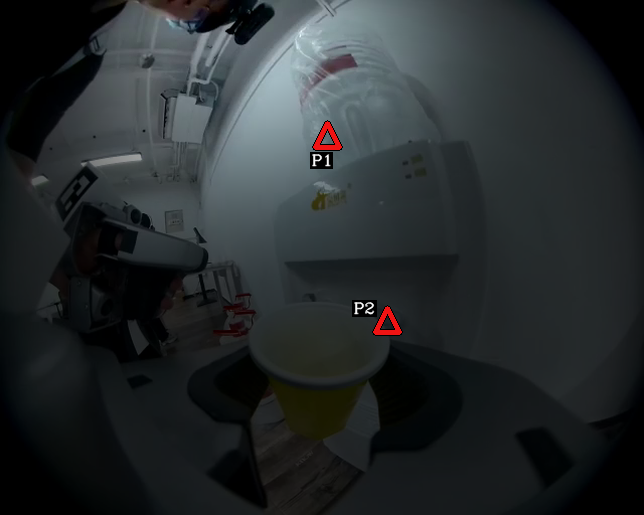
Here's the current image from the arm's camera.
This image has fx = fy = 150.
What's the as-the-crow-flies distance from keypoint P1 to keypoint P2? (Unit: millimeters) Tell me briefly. From keypoint P1 to keypoint P2 it is 301 mm.
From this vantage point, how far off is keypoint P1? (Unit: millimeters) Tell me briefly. Keypoint P1 lies at roughly 216 mm from the camera.
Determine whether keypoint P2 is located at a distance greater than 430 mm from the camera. no
